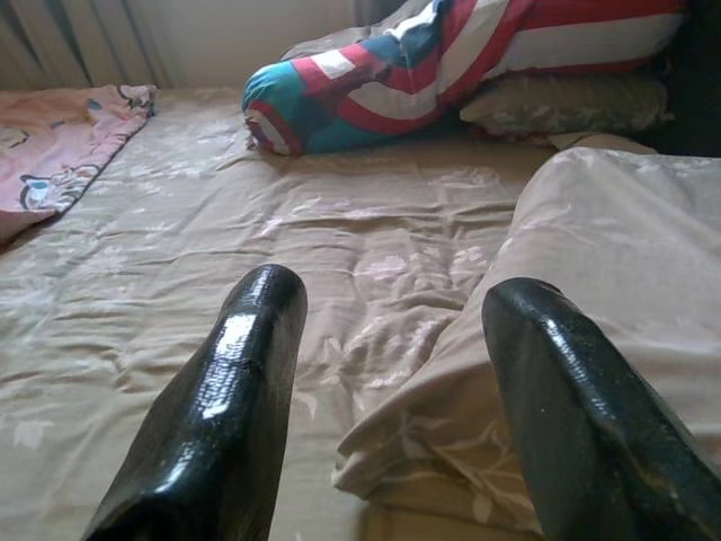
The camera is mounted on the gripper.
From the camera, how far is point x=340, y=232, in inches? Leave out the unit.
28.9
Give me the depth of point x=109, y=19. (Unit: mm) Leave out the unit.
1299
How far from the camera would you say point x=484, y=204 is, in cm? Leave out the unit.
77.5
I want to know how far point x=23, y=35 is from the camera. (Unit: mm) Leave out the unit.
1320
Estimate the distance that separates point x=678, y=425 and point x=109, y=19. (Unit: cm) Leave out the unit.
164.5
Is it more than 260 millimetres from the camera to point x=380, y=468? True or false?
True.
